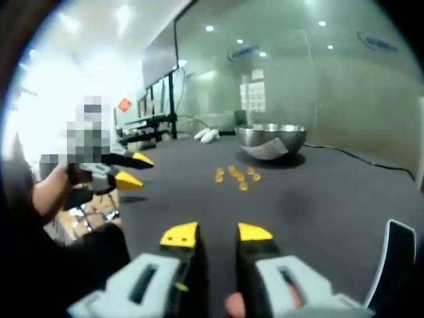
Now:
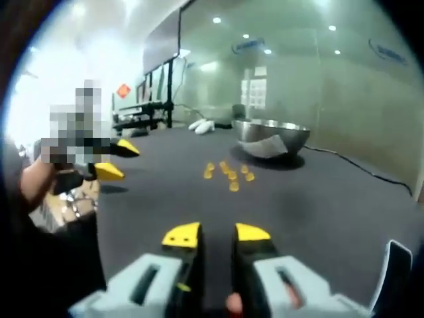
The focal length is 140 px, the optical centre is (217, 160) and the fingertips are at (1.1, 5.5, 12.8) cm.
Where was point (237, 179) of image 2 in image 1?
[245, 180]
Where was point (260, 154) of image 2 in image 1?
[264, 157]
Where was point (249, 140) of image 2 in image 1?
[252, 145]
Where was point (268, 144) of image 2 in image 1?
[270, 147]
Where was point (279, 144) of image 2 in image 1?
[280, 146]
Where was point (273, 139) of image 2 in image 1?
[274, 142]
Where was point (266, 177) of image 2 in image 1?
[271, 176]
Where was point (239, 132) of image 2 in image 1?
[243, 139]
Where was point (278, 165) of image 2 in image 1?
[281, 165]
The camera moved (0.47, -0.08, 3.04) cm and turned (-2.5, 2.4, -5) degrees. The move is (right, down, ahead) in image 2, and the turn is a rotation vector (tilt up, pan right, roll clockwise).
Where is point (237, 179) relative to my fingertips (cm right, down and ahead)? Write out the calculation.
Same point in image 1: (245, 180)
Lens distortion: small
Without the rotation = (245, 180) rotated by (2.5, -2.4, 5) degrees = (237, 176)
Shift in y = 176 - 179 = -3 px, too small to triangulate
Depth by eye ≈ 23.9 cm
Right of the camera = (x - centre x) · depth / focal length = (237 - 217) · 23.9 / 140 = 3.4 cm
Down from the camera = (y - centre y) · depth / focal length = (179 - 160) · 23.9 / 140 = 3.2 cm
Offset = (right, down, depth) - fingertips = (3.4, 3.2, 23.9) - (1.1, 5.5, 12.8) = (2.3, -2.3, 11.1) cm
Would the fingertips close on that exact spot? no
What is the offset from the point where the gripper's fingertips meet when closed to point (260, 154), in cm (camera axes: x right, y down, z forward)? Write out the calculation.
Same point in image 1: (264, 157)
Lens distortion: small
Without the rotation = (264, 157) rotated by (2.5, -2.4, 5) degrees = (258, 155)
Shift in x = 258 - 260 = -2 px, too small to triangulate
Depth by eye ≈ 28.5 cm
Right of the camera ≈ 9.1 cm
Down from the camera ≈ -1.2 cm
Offset = (right, down, depth) - fingertips = (9.1, -1.2, 28.5) - (1.1, 5.5, 12.8) = (8.0, -6.7, 15.7) cm
Would the fingertips close on that exact spot? no
